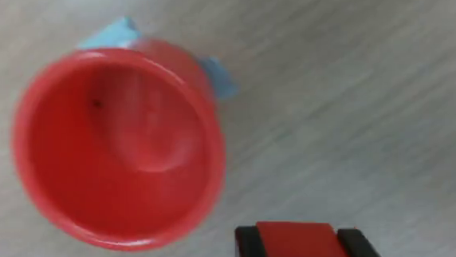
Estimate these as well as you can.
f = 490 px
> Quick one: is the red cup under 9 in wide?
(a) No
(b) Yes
b
